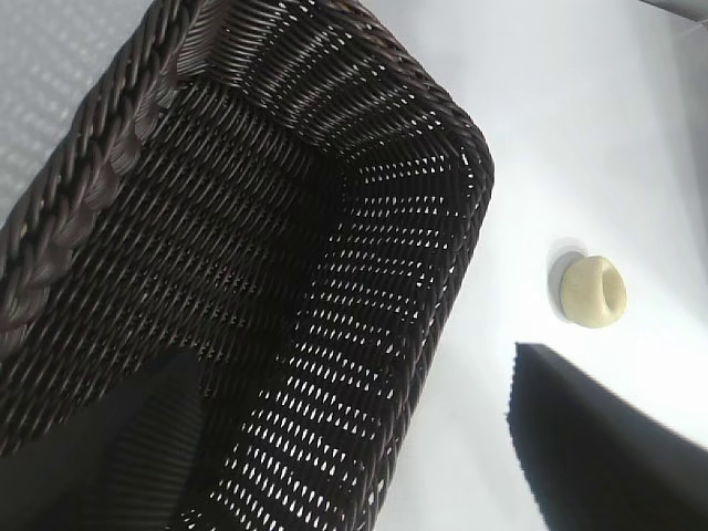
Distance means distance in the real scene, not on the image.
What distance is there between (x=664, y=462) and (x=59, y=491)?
0.077 metres

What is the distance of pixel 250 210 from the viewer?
0.314 m

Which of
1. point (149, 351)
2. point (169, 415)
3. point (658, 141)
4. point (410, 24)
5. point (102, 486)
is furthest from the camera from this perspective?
point (658, 141)

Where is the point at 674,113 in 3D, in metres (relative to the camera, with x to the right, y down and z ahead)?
(0.312, -0.137, 0.574)

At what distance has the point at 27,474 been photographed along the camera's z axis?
0.230ft

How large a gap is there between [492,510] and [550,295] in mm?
173

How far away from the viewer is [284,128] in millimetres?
328

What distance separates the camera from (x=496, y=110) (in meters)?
0.434

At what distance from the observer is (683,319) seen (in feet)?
1.931

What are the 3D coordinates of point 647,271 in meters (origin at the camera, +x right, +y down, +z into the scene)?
(0.275, 0.020, 0.551)

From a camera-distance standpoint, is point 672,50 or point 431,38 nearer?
point 431,38

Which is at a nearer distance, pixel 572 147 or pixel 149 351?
pixel 149 351

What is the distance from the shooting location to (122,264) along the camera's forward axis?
0.911 ft

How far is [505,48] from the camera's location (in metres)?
0.441

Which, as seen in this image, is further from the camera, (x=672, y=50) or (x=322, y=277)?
(x=672, y=50)

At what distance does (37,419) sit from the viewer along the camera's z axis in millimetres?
257

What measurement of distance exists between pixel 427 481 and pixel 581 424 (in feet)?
1.094

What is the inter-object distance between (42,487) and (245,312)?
246 mm

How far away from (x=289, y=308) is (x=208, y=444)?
0.083m

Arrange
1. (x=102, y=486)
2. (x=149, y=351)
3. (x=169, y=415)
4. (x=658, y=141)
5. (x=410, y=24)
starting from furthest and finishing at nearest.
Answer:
(x=658, y=141) > (x=410, y=24) > (x=149, y=351) > (x=169, y=415) > (x=102, y=486)

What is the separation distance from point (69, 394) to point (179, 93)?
0.155 metres

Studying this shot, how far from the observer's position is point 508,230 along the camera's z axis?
17.42 inches

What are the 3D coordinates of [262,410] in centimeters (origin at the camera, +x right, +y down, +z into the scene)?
(-5.3, 8.7, 31.0)
